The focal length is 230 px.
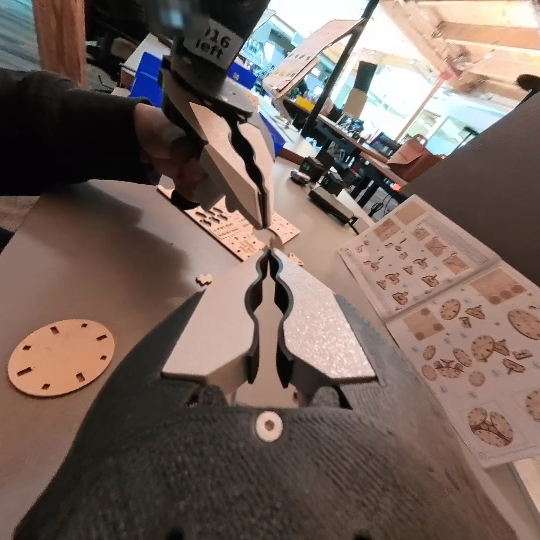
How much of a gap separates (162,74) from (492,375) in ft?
1.44

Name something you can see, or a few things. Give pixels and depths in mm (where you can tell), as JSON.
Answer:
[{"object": "small lobed cut-out", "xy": [203, 279]}, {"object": "slotted wooden disc", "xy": [60, 360], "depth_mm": 149}, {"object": "open instruction sheet", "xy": [438, 306], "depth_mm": 322}, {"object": "punched plywood sheet", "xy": [233, 233], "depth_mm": 340}]

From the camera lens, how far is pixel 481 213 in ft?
1.12

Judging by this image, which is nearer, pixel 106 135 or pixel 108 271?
pixel 108 271

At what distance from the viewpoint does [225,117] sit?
0.19m

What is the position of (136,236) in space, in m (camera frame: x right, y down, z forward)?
(-0.151, -0.038, 0.256)

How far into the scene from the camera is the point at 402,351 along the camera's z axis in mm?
326

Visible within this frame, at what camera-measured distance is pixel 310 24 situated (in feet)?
14.68

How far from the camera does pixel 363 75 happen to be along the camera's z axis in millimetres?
2271

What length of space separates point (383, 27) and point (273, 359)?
7.45m

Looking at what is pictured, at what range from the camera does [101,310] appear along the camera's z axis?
0.18 m

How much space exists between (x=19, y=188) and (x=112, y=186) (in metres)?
0.09

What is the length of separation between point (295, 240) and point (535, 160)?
1.208ft

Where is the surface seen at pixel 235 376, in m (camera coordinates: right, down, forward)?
(-0.010, 0.033, 0.070)

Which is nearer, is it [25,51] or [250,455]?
[250,455]

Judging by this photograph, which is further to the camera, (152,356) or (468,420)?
(468,420)

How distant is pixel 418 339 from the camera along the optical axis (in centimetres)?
32.2

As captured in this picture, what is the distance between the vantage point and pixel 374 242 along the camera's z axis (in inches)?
16.91
